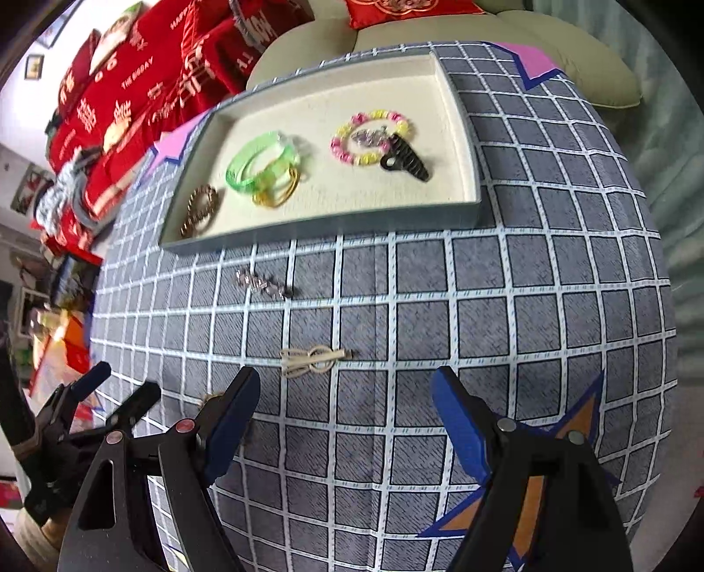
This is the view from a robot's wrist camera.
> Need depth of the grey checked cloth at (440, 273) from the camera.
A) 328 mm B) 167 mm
B
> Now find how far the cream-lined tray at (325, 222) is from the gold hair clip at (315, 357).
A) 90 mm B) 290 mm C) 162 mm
A
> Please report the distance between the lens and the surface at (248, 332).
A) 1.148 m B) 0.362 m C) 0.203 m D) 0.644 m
C
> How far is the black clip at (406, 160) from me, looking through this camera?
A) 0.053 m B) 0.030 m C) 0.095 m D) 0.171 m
D
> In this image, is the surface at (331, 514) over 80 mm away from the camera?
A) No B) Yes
B
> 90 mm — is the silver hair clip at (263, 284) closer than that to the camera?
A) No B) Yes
A
